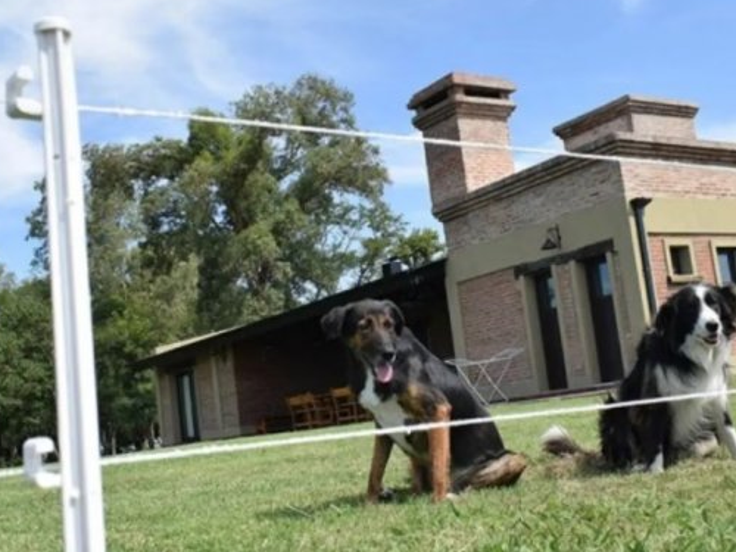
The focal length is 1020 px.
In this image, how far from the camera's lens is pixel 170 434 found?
29671 millimetres

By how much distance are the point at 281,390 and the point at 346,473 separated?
19905 mm

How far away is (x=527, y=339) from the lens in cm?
1892

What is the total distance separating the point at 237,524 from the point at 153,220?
115 feet

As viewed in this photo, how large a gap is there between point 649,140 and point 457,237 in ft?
15.2

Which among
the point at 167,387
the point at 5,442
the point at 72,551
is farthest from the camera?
the point at 5,442

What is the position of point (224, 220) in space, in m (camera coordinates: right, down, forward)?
(-5.48, -2.14, 39.01)

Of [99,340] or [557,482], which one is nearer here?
[557,482]

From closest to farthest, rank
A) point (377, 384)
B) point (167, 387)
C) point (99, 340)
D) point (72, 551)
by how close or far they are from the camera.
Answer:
1. point (72, 551)
2. point (377, 384)
3. point (167, 387)
4. point (99, 340)

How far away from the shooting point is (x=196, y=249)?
3761 centimetres

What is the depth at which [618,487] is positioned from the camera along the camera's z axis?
4808mm

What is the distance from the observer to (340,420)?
2256 cm

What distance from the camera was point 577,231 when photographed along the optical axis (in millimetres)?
17865

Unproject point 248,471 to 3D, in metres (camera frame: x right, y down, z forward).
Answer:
(-0.99, 1.62, 8.46)

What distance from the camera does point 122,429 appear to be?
40.9m

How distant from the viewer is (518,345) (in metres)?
19.2

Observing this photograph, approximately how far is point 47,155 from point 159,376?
2909cm

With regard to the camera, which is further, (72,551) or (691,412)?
(691,412)

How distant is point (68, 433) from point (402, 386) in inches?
127

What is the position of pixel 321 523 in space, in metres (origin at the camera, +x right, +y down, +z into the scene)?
(-0.20, 1.08, 4.45)

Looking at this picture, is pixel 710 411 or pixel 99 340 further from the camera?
pixel 99 340

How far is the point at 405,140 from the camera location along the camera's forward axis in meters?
3.07

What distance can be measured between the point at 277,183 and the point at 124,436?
13089 millimetres
